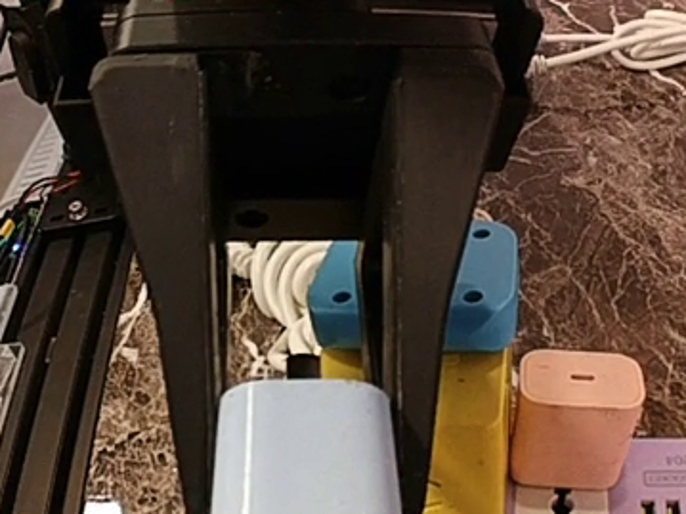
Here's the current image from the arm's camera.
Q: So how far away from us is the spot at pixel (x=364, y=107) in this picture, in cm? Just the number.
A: 12.3
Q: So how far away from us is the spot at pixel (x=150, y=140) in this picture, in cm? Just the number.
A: 10.3
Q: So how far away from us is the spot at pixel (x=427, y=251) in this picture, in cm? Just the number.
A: 10.5
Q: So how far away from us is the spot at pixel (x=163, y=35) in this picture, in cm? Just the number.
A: 10.7
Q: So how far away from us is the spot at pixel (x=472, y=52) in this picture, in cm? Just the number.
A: 11.1
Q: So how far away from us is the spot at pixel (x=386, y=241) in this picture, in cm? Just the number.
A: 11.0
